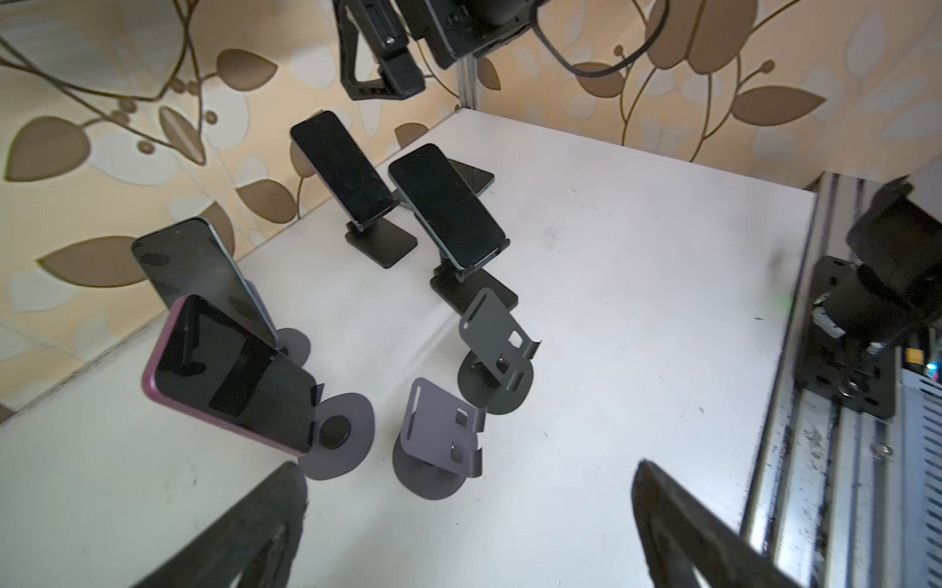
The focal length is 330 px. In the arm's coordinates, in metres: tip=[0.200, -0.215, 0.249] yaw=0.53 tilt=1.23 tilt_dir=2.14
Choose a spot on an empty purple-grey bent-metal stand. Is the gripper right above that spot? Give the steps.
Empty purple-grey bent-metal stand: at (437, 432)
Where the gripper would land: (498, 574)
Error right in the picture ~ -0.043 m
Error up in the picture ~ 0.083 m
Picture right, in the arm's axes = (cos(yaw), sin(yaw)) = (cos(0.53), sin(0.53)) = (0.863, 0.506)
Picture up, in the arm's axes = (-sin(yaw), cos(yaw)) = (-0.506, 0.863)
Move = error right * picture right + error up * picture up = -0.043 * (0.863, 0.506) + 0.083 * (-0.506, 0.863) = (-0.079, 0.050) m
Goal = tip + move = (0.200, -0.215) + (-0.079, 0.050) = (0.121, -0.165) m
Distance to move = sqrt((-0.079)**2 + 0.050**2) = 0.093 m
Lined up (within 0.02 m)? 0.093 >= 0.02, so no
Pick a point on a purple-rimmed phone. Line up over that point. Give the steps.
Purple-rimmed phone: at (229, 376)
Where the gripper would land: (498, 574)
Error right in the picture ~ -0.177 m
Error up in the picture ~ 0.093 m
Picture right, in the arm's axes = (cos(yaw), sin(yaw)) = (cos(0.53), sin(0.53)) = (0.863, 0.506)
Picture up, in the arm's axes = (-sin(yaw), cos(yaw)) = (-0.506, 0.863)
Move = error right * picture right + error up * picture up = -0.177 * (0.863, 0.506) + 0.093 * (-0.506, 0.863) = (-0.200, -0.009) m
Goal = tip + move = (0.200, -0.215) + (-0.200, -0.009) = (0.000, -0.224) m
Distance to move = sqrt((-0.200)**2 + (-0.009)**2) = 0.200 m
Already lined up (within 0.02 m)? 0.200 >= 0.02, so no
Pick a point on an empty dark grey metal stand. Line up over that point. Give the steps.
Empty dark grey metal stand: at (491, 336)
Where the gripper would land: (498, 574)
Error right in the picture ~ 0.007 m, after correcting for the viewing angle (in raw pixels, the point is left of the landing spot)
Error up in the picture ~ 0.159 m
Picture right, in the arm's axes = (cos(yaw), sin(yaw)) = (cos(0.53), sin(0.53)) = (0.863, 0.506)
Picture up, in the arm's axes = (-sin(yaw), cos(yaw)) = (-0.506, 0.863)
Move = error right * picture right + error up * picture up = 0.007 * (0.863, 0.506) + 0.159 * (-0.506, 0.863) = (-0.074, 0.141) m
Goal = tip + move = (0.200, -0.215) + (-0.074, 0.141) = (0.126, -0.074) m
Distance to move = sqrt((-0.074)**2 + 0.141**2) = 0.159 m
Already lined up (within 0.02 m)? 0.159 >= 0.02, so no
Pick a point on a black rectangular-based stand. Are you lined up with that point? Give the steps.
Black rectangular-based stand: at (447, 290)
Where the gripper would land: (498, 574)
Error right in the picture ~ -0.049 m
Error up in the picture ~ 0.287 m
Picture right, in the arm's axes = (cos(yaw), sin(yaw)) = (cos(0.53), sin(0.53)) = (0.863, 0.506)
Picture up, in the arm's axes = (-sin(yaw), cos(yaw)) = (-0.506, 0.863)
Move = error right * picture right + error up * picture up = -0.049 * (0.863, 0.506) + 0.287 * (-0.506, 0.863) = (-0.188, 0.223) m
Goal = tip + move = (0.200, -0.215) + (-0.188, 0.223) = (0.012, 0.008) m
Distance to move = sqrt((-0.188)**2 + 0.223**2) = 0.292 m
Lined up (within 0.02 m)? 0.292 >= 0.02, so no
